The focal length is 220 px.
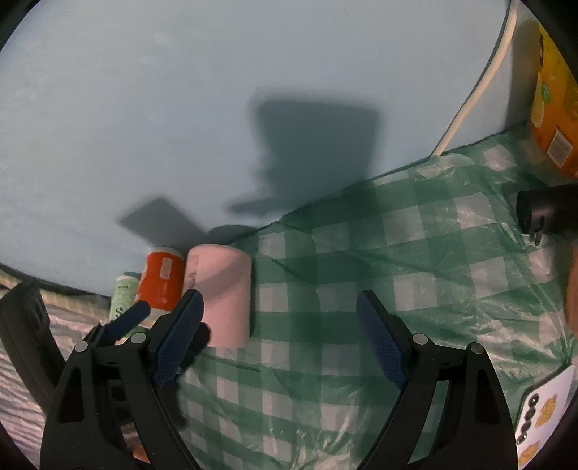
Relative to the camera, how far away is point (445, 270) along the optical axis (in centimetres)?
13.8

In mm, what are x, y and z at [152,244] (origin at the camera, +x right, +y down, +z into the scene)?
(-175, 14, 269)

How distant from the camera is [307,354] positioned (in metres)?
0.181

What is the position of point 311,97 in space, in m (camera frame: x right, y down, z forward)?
(0.018, -0.082, 0.115)

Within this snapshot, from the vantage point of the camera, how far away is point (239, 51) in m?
0.083

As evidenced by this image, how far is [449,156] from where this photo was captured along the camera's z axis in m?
0.150

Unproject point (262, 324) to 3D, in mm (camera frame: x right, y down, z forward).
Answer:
(-18, 92, 216)

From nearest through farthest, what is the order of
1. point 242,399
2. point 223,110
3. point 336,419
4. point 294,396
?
point 223,110 < point 336,419 < point 294,396 < point 242,399

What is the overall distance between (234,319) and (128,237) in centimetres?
18.0

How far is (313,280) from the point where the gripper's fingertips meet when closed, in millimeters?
79

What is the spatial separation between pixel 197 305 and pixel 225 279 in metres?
0.094

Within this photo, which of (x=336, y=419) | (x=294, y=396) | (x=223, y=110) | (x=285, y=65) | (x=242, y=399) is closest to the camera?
(x=285, y=65)

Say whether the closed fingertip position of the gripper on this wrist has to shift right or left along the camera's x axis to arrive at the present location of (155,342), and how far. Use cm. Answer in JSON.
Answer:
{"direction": "left", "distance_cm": 4.7}

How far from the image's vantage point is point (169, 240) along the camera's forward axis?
268mm

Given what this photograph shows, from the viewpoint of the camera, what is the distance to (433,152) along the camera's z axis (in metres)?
0.157

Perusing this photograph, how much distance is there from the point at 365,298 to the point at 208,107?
136mm

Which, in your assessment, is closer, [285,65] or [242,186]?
[285,65]

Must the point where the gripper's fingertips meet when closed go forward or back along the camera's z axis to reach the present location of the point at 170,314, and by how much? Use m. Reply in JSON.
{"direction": "back", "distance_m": 0.045}

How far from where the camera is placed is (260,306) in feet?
0.735

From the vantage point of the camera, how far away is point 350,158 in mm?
169

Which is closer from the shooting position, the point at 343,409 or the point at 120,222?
the point at 343,409

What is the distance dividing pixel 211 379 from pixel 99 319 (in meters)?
0.588

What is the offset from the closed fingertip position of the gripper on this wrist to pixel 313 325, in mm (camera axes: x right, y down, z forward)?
(28, 45, 58)

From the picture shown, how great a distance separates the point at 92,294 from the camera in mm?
540

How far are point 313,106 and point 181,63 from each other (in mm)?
82

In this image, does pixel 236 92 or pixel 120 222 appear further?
pixel 120 222

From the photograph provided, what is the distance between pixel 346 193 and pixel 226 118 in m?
0.133
